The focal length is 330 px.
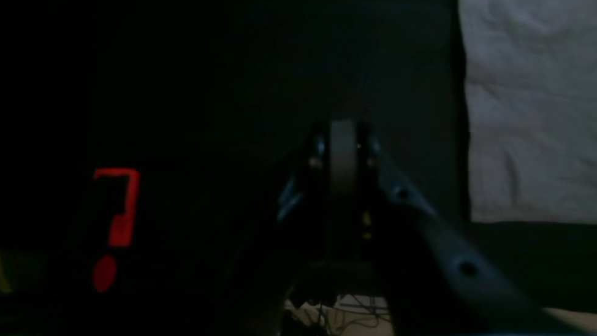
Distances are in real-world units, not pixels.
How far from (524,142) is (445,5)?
13.7cm

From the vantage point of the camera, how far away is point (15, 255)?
271 mm

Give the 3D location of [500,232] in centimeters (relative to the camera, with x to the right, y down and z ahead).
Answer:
(15.1, 4.8, 23.3)

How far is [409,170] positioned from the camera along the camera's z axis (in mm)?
250

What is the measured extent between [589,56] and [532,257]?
0.180m

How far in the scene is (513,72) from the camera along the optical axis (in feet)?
0.837

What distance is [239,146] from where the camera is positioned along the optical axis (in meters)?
0.267

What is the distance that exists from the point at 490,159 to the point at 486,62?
0.083 m

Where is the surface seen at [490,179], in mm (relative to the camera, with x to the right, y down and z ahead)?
(148, 9, 241)

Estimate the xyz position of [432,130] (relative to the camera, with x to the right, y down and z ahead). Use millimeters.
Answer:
(107, -30, 254)

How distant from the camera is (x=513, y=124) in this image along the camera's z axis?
0.245 m

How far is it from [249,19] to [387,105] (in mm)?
141

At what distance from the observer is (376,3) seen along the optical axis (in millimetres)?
283

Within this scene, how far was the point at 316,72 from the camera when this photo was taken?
0.273 meters

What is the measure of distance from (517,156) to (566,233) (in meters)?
0.067

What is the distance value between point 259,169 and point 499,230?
0.187 metres

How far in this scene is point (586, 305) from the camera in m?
0.217

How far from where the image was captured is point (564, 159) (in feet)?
0.775
